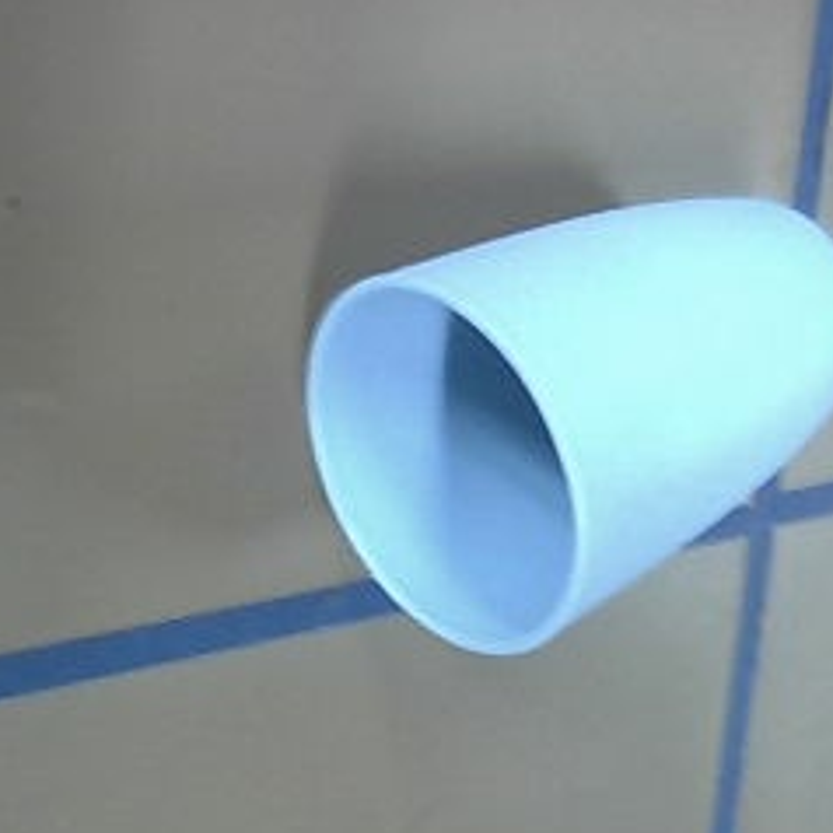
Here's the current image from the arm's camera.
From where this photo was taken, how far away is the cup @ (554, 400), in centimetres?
about 28.7 centimetres

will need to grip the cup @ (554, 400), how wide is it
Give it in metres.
about 0.070 metres

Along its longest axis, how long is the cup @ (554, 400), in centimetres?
about 12.2 centimetres

